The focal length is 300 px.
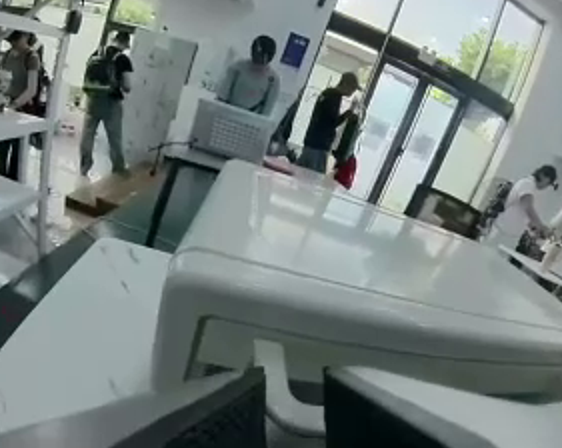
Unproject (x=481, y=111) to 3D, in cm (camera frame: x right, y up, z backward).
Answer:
(344.0, 194.4, -440.6)

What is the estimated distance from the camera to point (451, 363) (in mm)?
163

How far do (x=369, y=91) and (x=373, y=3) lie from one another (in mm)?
1415

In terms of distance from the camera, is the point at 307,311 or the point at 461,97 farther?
the point at 461,97

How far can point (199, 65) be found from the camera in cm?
405.7

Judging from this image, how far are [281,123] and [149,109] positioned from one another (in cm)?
197.6

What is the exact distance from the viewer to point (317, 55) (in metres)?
4.192

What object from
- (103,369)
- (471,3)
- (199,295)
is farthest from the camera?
(471,3)

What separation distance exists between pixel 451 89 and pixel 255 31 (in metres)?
3.303

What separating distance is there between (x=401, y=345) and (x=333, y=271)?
5.7 cm

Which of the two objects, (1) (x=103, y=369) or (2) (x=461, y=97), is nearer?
(1) (x=103, y=369)

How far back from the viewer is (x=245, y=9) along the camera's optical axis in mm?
3839

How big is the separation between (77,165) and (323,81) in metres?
3.722

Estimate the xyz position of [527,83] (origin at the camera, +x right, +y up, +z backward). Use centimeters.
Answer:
(424.4, 243.2, -400.9)

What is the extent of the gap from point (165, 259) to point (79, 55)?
554.1 centimetres

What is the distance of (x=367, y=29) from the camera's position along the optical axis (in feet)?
13.336

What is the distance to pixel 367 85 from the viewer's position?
4.377 m

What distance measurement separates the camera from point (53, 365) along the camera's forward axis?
11.95 inches

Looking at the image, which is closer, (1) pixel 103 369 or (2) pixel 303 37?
(1) pixel 103 369

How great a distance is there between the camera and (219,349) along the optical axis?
0.143 metres

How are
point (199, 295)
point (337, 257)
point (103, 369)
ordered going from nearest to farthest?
point (199, 295), point (337, 257), point (103, 369)

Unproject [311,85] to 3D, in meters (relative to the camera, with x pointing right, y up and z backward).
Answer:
(0.458, 2.159, -4.385)

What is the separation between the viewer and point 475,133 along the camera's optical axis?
4540 millimetres
